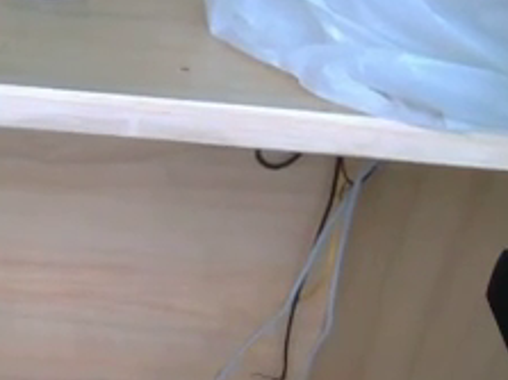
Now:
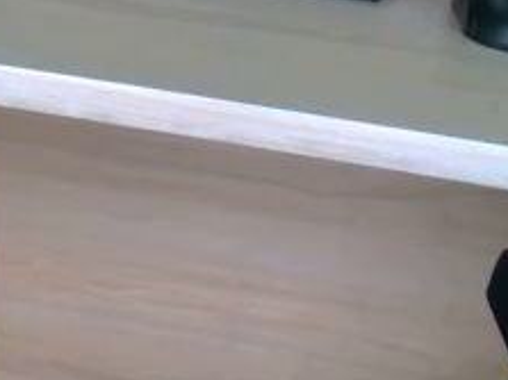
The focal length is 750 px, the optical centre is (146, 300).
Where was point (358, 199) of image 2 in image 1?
[90, 164]
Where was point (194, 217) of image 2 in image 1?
out of view
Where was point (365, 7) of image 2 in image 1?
out of view
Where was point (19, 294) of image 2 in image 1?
out of view
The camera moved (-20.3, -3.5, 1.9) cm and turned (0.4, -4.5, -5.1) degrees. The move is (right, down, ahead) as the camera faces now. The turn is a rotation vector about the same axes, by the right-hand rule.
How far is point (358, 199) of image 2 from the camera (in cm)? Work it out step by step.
Same point in image 1: (90, 164)
Lens distortion: small
Without the rotation = (90, 164) rotated by (-0.4, 4.5, 5.1) degrees = (161, 168)
Parallax in x = 161 - 358 = -197 px
Pixels from centre = 161 - 146 = 15 px
Depth = (focal length * move right - pixels from centre * move ahead) / parallax = (750 * (-20.3) - 15 * 1.9) / (-197) = (-15225 - 28.5) / (-197) = -15253.5 / (-197) = 77.4 cm
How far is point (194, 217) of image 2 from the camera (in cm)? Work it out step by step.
Same point in image 1: out of view, so can't triangulate
Depth ≈ 81.6 cm
